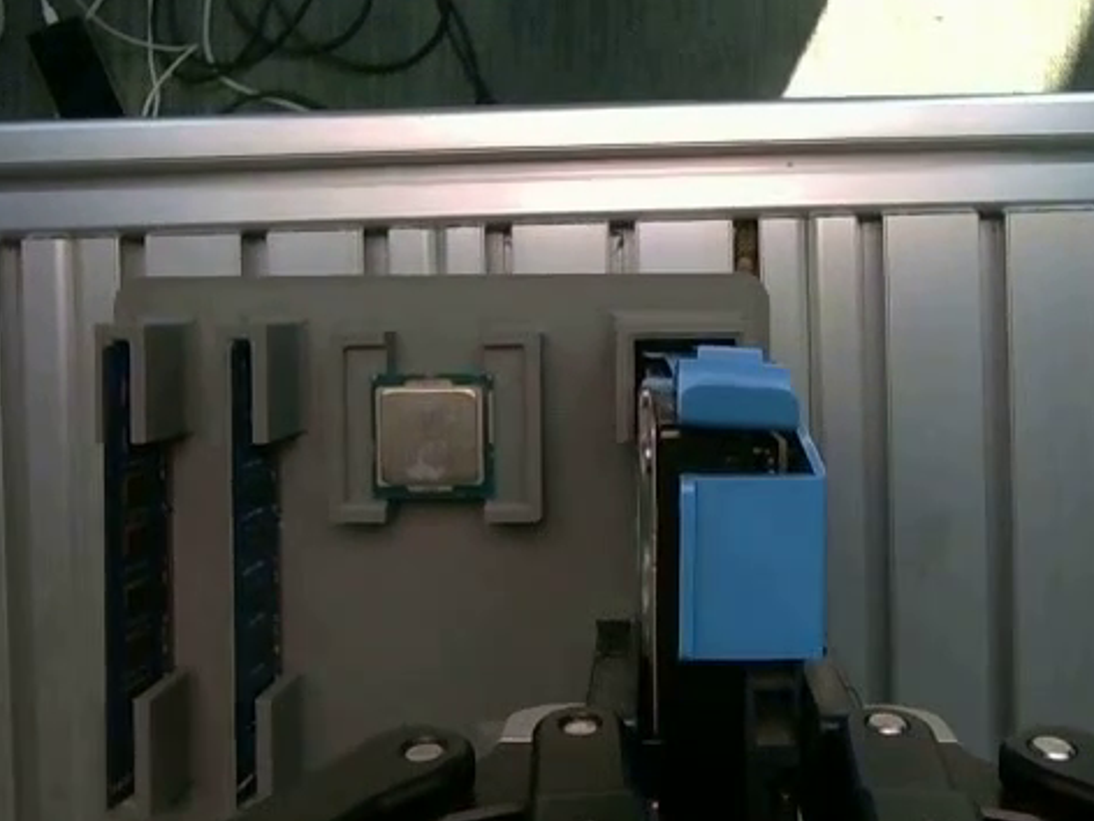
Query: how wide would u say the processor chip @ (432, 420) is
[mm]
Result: 33
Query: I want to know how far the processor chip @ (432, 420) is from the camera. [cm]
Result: 27.7
